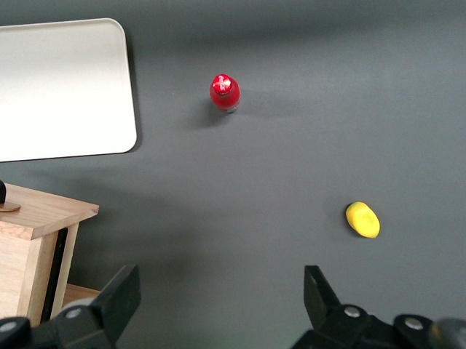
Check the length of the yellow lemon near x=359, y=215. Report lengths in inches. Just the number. 3.1
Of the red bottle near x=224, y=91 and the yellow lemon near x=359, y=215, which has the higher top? red bottle
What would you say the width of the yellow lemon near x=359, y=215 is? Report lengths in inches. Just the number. 2.0
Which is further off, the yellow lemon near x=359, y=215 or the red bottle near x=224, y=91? yellow lemon
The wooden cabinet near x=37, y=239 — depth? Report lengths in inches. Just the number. 13.6
